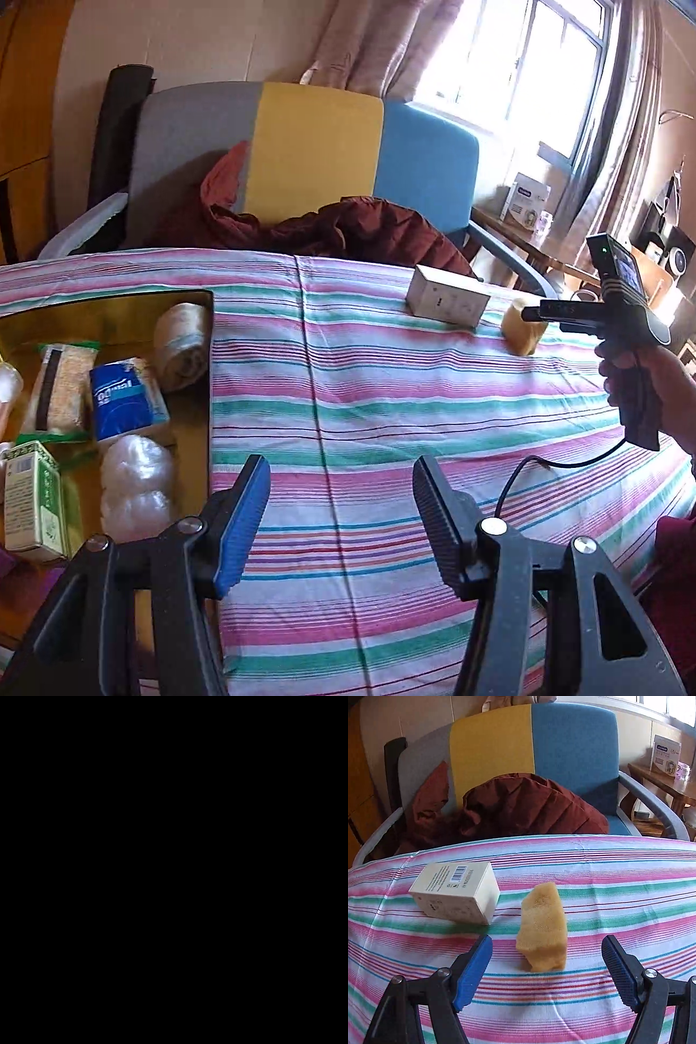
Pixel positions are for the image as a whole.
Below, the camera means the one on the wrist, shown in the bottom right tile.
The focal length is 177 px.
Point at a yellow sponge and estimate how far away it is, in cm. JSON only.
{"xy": [543, 928], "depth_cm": 13.1}
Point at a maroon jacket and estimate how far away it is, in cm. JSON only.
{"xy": [516, 809], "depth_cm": 39.7}
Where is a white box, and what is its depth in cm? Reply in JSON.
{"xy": [456, 892], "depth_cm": 15.9}
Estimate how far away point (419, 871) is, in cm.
25.9
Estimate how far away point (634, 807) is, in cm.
107.3
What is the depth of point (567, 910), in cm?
20.6
